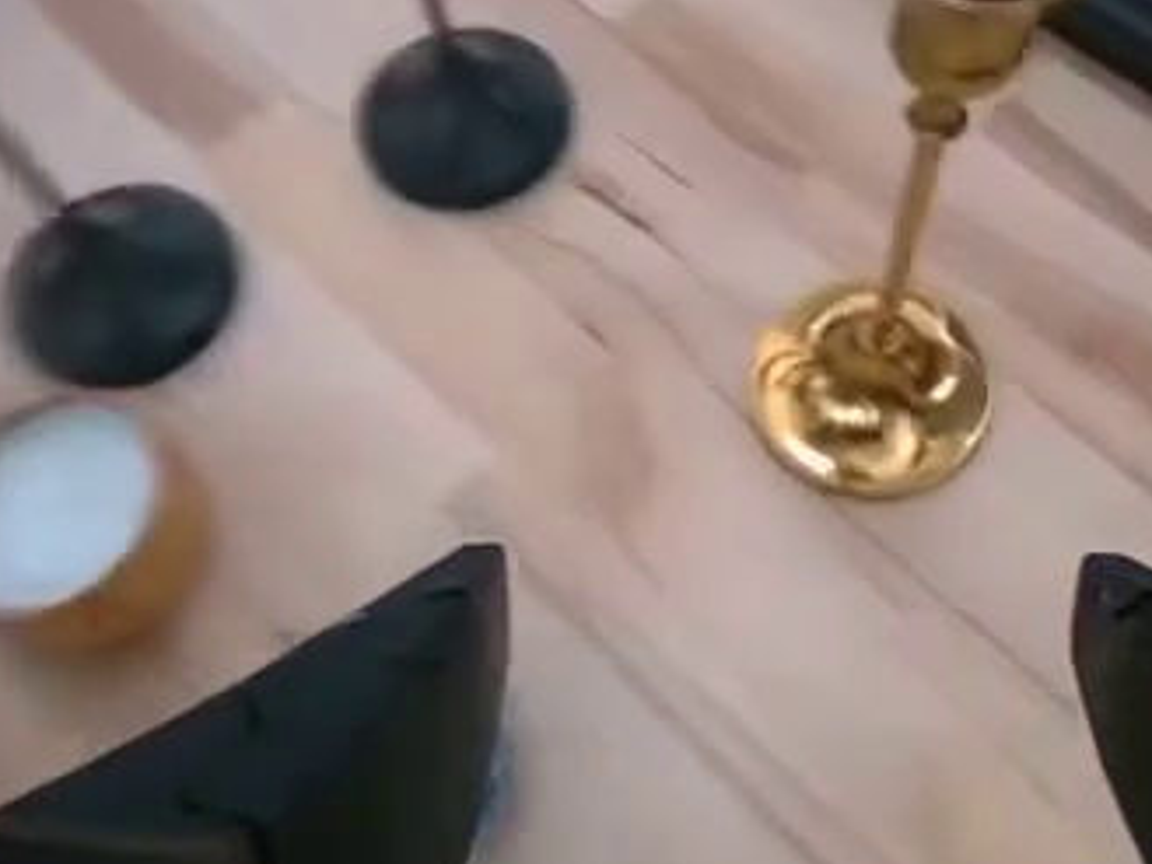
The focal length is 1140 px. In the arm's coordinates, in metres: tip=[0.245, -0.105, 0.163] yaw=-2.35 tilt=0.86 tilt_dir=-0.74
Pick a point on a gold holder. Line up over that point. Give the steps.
Gold holder: pixel (870, 362)
Spot straight below the gripper: (768, 837)
Offset right in the image ~ 0.030 m
Offset up in the image ~ 0.116 m
Image right, in the arm's axes = (cos(yaw), sin(yaw)) = (cos(-2.35), sin(-2.35)) = (-0.703, -0.711)
Image up, in the arm's axes = (-sin(yaw), cos(yaw)) = (0.711, -0.703)
Move = offset right * image right + offset up * image up = 0.030 * (-0.703, -0.711) + 0.116 * (0.711, -0.703) = (0.061, -0.103) m
New position = tip + move = (0.245, -0.105) + (0.061, -0.103) = (0.306, -0.208) m
Distance to move = sqrt(0.061**2 + (-0.103)**2) = 0.120 m
Already lined up (within 0.02 m)? 0.120 >= 0.02, so no
